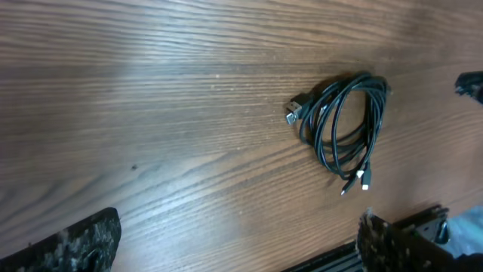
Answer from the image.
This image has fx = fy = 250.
distance gripper fingertips→the black USB plug @ [299, 105], in cm? -> 19.5 centimetres
